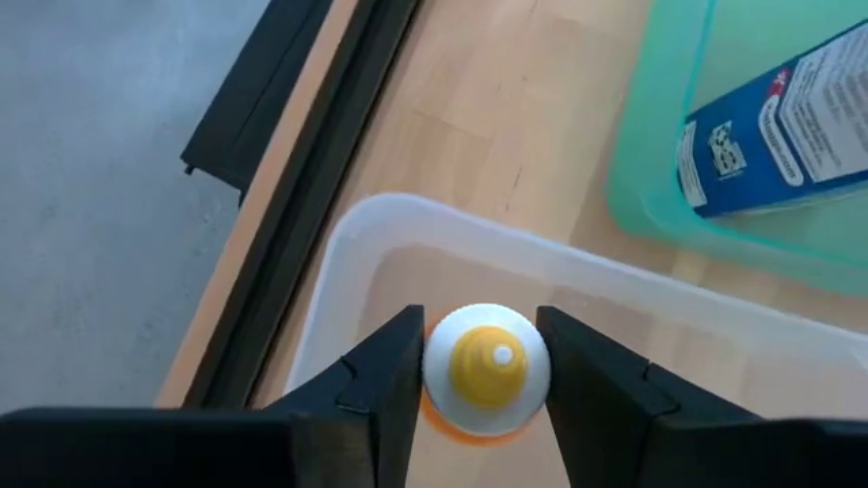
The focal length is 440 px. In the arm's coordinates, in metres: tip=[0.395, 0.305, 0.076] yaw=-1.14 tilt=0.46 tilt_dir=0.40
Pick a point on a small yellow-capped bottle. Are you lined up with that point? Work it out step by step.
Small yellow-capped bottle: at (486, 370)
Going straight down, the gripper lands at: (478, 324)
Offset right in the image ≈ -0.001 m
Offset up in the image ≈ -0.007 m
Image right, in the arm's axes = (cos(yaw), sin(yaw)) = (cos(-1.14), sin(-1.14)) = (0.418, -0.909)
Image up, in the arm's axes = (-sin(yaw), cos(yaw)) = (0.909, 0.418)
Move = offset right × image right + offset up × image up = -0.001 × (0.418, -0.909) + (-0.007) × (0.909, 0.418) = (-0.007, -0.002) m
Target = tip + move = (0.395, 0.305) + (-0.007, -0.002) = (0.388, 0.303) m
Length of the move = √((-0.007)² + (-0.002)²) = 0.007 m
Lined up (within 0.02 m)? 0.007 < 0.02, so yes
